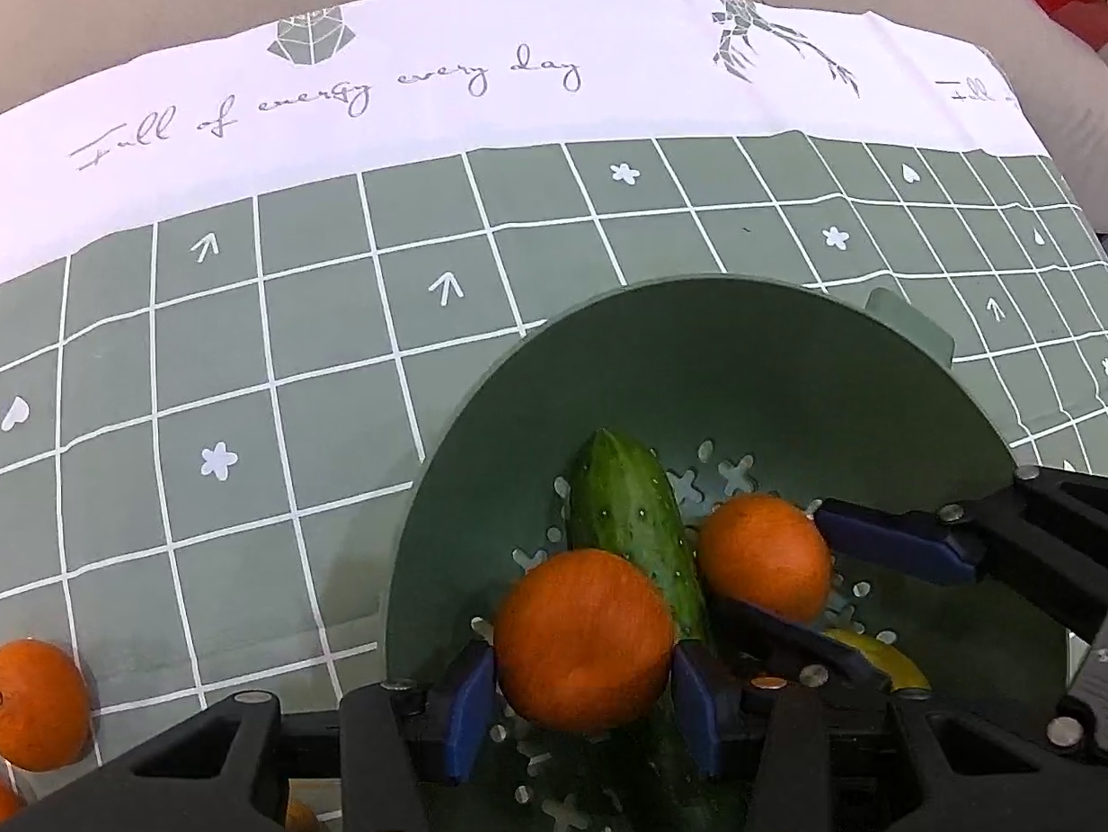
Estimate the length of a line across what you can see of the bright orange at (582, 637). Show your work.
Actual size: about 4.1 cm
Opposite edges: (566, 730), (598, 550)
Apparent size = sqrt((598 - 566)^2 + (730 - 550)^2) = 183 px
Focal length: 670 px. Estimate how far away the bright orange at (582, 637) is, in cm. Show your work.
Depth = focal length * actual size / apparent size = 670 * 4.1 / 183 = 15.0 cm
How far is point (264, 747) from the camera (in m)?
0.079
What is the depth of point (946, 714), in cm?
8.6
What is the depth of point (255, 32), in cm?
27.6
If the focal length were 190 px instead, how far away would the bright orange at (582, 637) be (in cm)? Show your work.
Depth = focal length * actual size / apparent size = 190 * 4.1 / 183 = 4.3 cm
